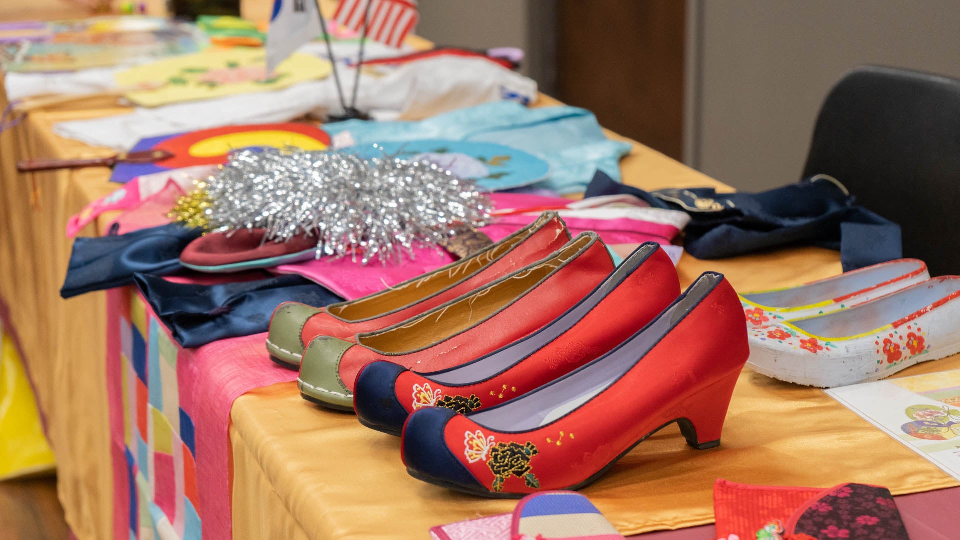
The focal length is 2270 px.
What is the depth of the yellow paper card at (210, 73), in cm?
312.4
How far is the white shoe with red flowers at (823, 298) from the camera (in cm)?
202.5
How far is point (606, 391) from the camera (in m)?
1.77
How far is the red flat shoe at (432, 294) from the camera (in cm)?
193.5
